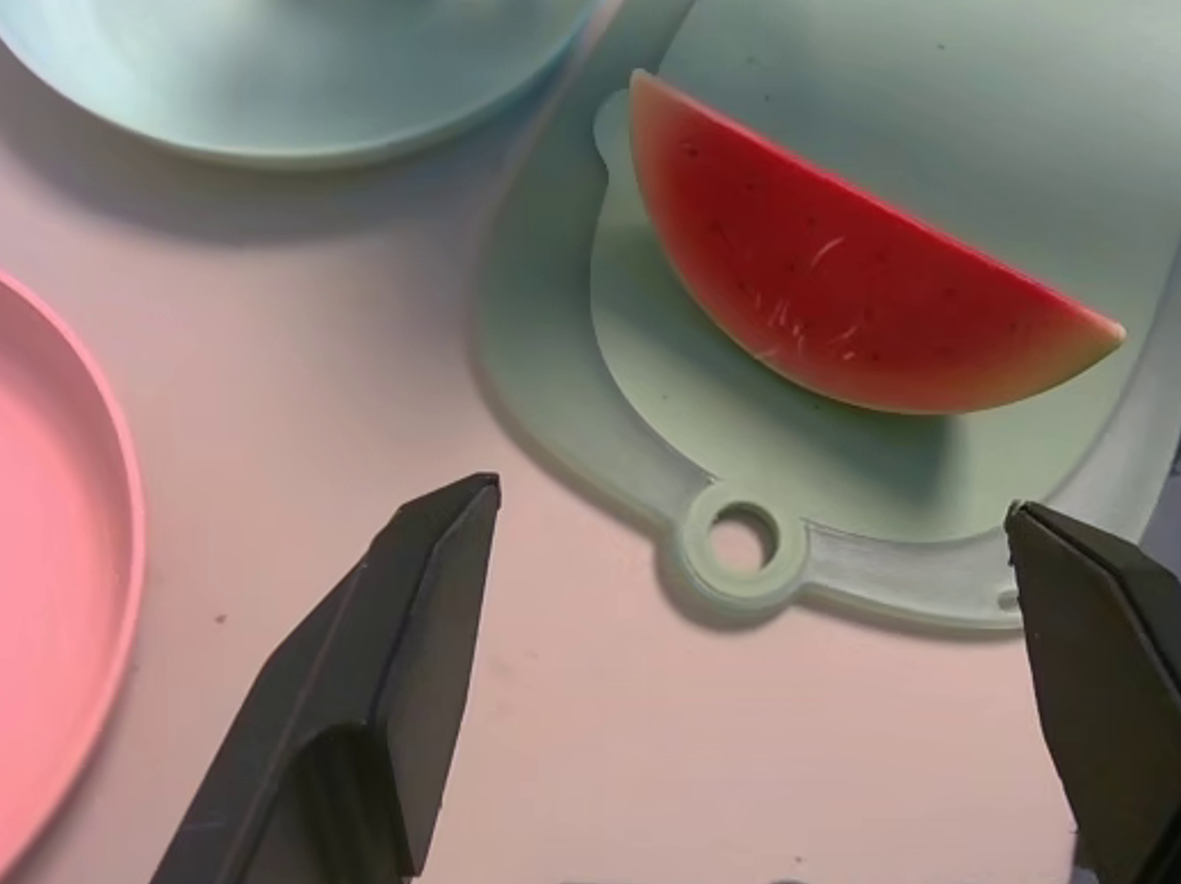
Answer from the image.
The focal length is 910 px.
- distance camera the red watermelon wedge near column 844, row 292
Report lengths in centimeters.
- 19.9 cm
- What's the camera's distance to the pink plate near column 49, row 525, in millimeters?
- 219 mm
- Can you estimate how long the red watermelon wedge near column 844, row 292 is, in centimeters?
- 10.1 cm
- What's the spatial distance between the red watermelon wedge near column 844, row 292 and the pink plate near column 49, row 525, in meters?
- 0.198 m
